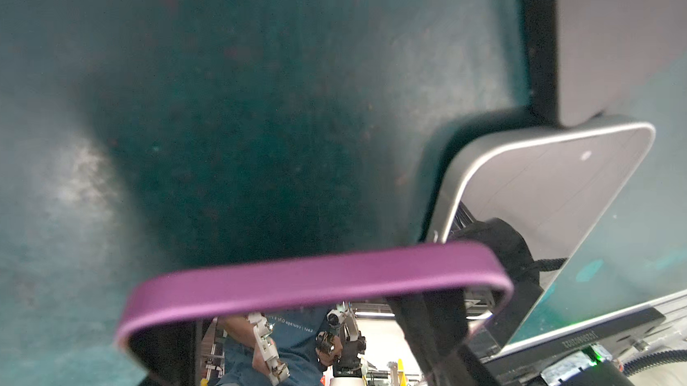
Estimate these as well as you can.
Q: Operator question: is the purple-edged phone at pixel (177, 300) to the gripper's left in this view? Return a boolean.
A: True
